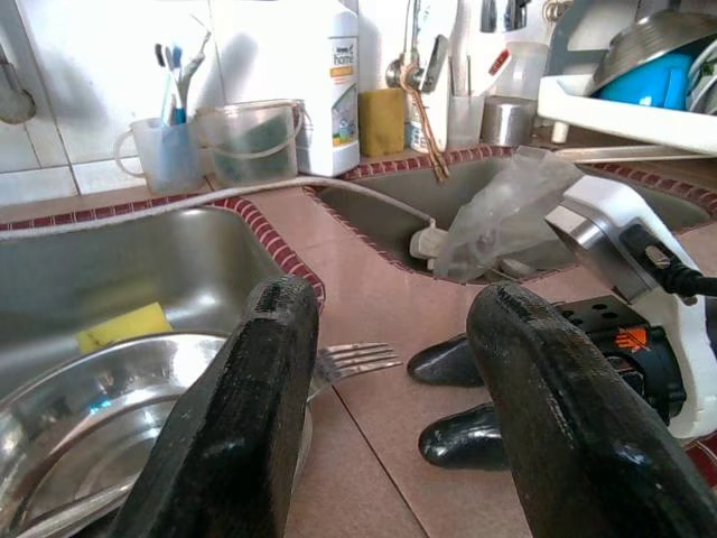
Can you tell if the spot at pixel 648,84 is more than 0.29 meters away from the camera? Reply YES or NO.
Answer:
YES
